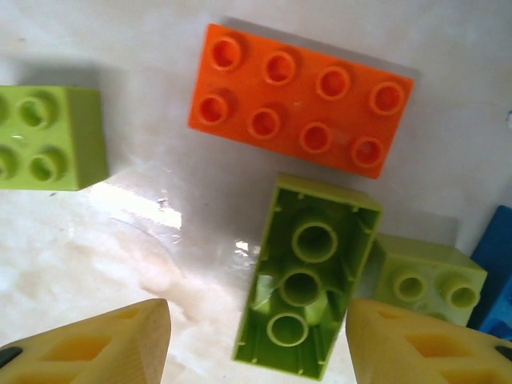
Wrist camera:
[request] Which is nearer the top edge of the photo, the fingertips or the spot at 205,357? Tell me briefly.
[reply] The fingertips are nearer the top of the photo than the spot at 205,357.
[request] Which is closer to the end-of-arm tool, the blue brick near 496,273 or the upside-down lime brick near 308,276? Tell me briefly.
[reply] The nearer one: the upside-down lime brick.
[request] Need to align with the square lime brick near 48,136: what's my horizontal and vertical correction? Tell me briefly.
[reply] That's 63 millimeters left and 48 millimeters up.
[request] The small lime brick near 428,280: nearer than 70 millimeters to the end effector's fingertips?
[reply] yep
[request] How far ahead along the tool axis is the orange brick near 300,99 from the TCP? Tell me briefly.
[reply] Approximately 28 millimeters.
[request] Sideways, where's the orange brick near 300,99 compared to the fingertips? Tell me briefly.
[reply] Best guess: 13 millimeters right.
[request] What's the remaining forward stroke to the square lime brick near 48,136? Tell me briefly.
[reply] Estimated 23 millimeters.
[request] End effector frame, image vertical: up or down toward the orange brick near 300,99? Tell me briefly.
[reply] In the picture, up.
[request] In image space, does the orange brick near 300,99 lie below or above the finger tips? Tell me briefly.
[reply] In the image, the orange brick near 300,99 is above the finger tips.
